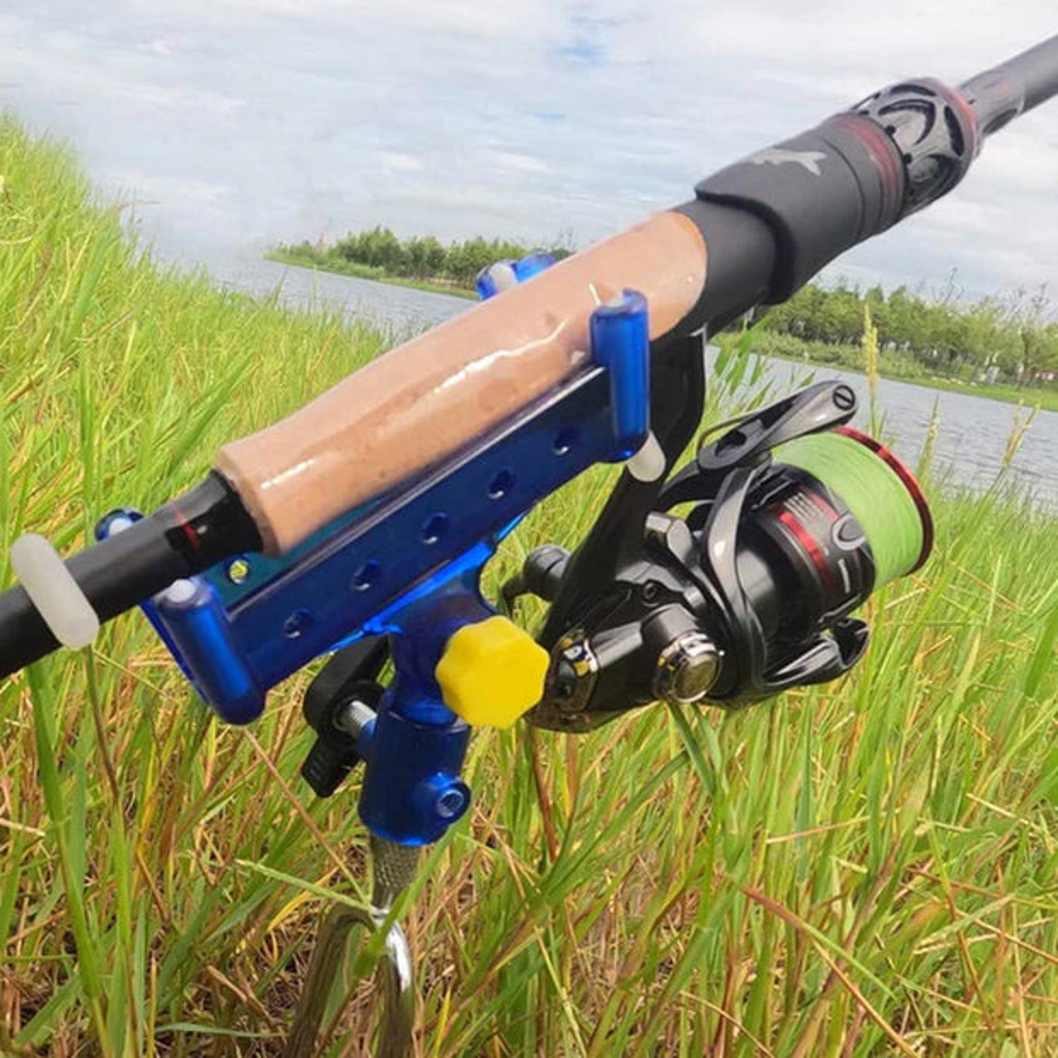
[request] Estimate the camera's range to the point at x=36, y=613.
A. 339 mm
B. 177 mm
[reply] A
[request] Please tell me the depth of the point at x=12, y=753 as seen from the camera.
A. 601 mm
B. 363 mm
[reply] A
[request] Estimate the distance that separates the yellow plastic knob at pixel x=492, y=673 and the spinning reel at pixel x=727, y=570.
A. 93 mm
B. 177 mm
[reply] A
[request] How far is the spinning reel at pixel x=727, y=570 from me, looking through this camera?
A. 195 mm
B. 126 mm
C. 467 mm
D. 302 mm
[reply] C
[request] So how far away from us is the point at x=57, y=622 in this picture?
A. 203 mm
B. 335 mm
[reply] B
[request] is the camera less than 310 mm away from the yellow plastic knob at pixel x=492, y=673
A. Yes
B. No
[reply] B
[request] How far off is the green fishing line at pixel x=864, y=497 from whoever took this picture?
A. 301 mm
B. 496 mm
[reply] B
